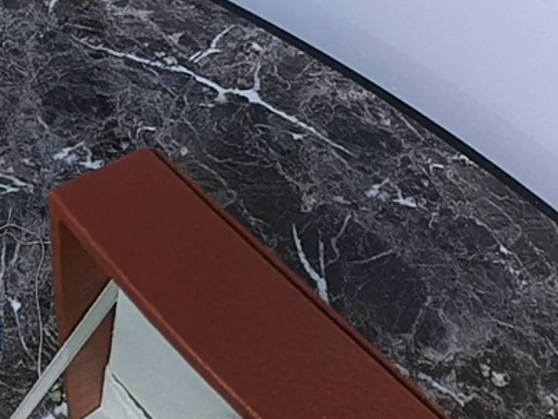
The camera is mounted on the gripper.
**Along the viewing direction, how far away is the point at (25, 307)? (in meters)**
0.282 meters.

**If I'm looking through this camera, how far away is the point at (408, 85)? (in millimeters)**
444 millimeters.

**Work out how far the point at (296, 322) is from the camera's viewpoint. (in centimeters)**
8.6 centimeters.

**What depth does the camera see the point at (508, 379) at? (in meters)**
0.313 meters.

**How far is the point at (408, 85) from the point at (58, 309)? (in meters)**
0.405 meters.

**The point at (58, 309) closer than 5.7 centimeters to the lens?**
No.

